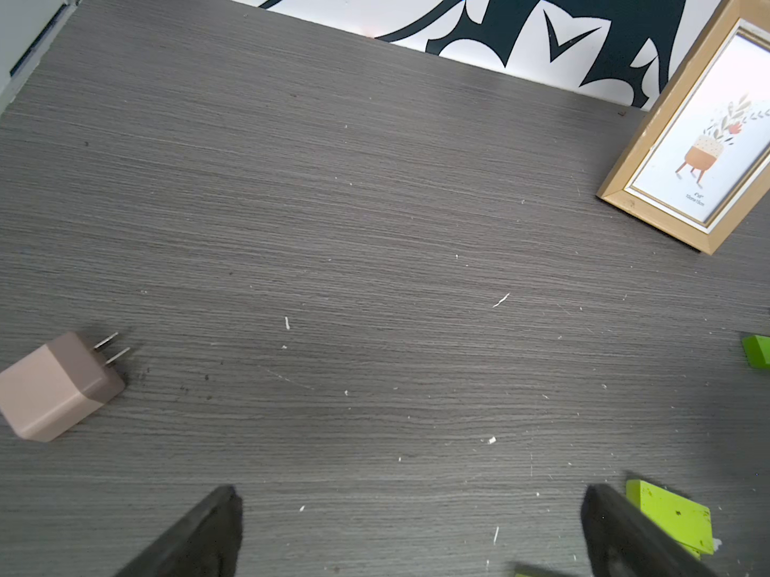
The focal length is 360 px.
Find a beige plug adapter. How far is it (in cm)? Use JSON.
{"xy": [61, 381], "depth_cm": 20.0}
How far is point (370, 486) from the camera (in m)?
0.235
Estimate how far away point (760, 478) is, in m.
0.304
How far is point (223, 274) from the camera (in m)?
0.275
